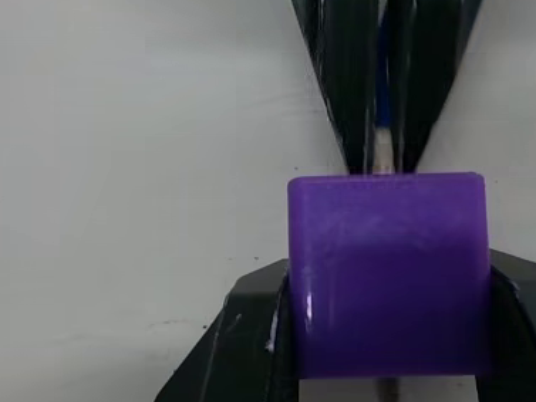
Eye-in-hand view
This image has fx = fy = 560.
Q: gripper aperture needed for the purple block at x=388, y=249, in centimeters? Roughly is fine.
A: Approximately 3cm
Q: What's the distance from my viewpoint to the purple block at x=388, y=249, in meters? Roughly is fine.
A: Approximately 0.08m
